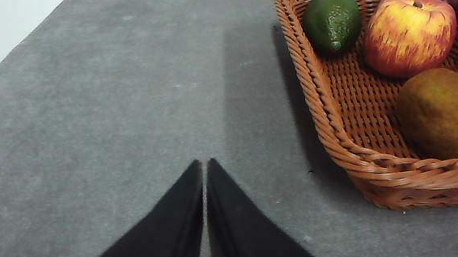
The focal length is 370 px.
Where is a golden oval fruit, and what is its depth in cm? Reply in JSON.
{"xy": [431, 112], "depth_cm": 24.2}
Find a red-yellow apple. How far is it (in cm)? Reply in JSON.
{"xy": [410, 33], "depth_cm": 29.5}
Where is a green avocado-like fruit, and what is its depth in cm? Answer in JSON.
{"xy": [331, 20], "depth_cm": 34.8}
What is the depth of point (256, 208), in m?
0.090
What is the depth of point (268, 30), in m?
0.468
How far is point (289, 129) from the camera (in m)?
0.307
